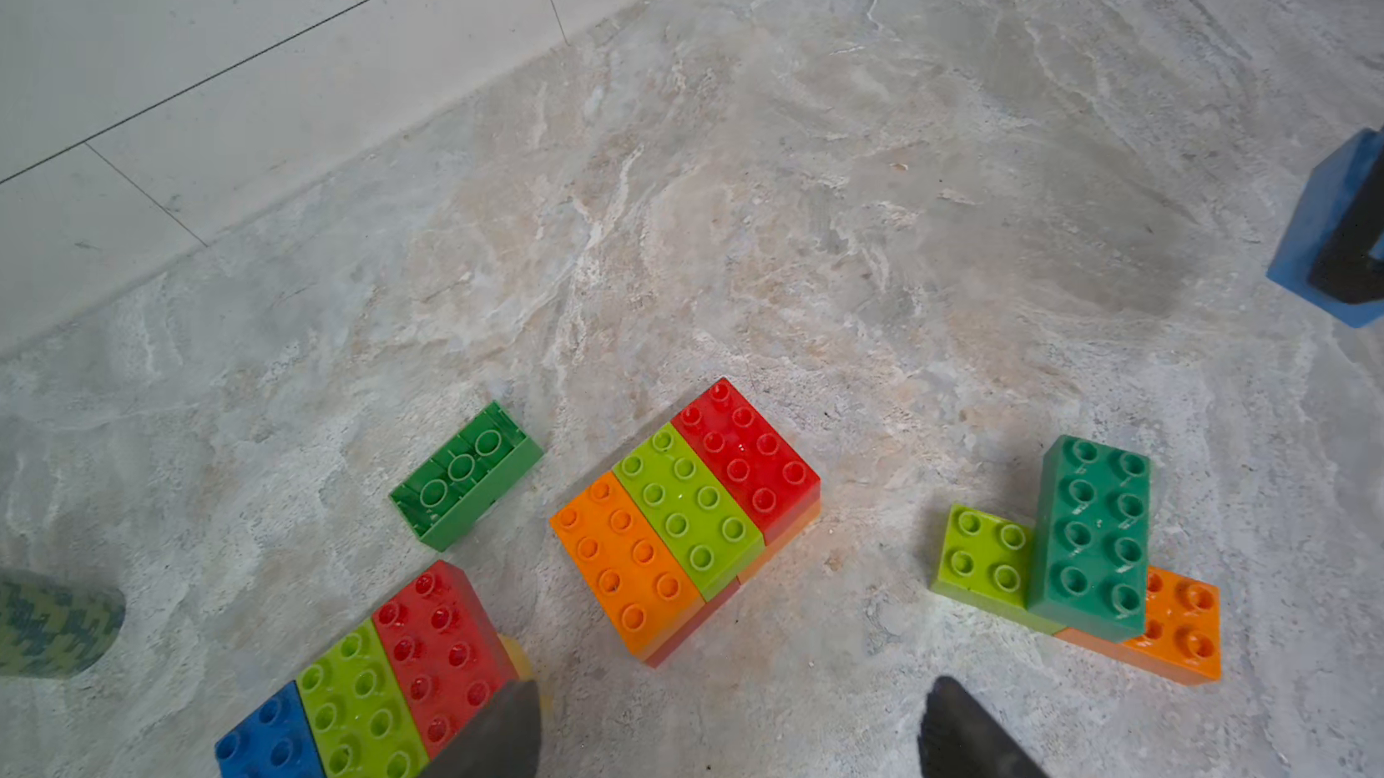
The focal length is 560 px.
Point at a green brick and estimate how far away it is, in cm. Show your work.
Location: (695, 516)
Opposite edges: (638, 448), (739, 573)
Size in the image = sqrt((739 - 638)^2 + (573 - 448)^2) = 161 px
Real size ≈ 6.4 cm
Depth = focal length * real size / size in the image = 560 * 6.4 / 161 = 22.3 cm
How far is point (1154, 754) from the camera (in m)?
0.196
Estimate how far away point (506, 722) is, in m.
0.081
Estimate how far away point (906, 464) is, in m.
0.257
